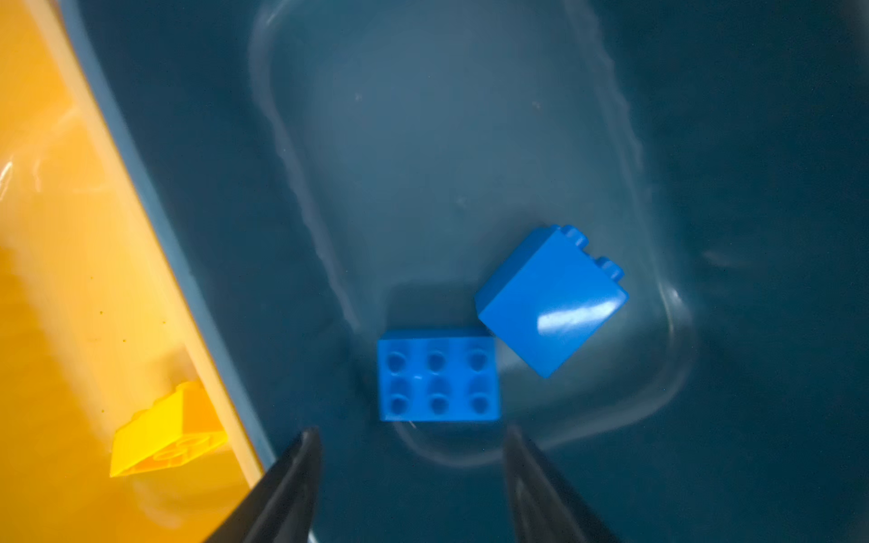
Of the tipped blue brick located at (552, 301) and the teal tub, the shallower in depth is the tipped blue brick.
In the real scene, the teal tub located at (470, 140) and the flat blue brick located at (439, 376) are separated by 9.4 cm, point to point.
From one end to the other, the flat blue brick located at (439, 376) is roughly 5.0 cm.
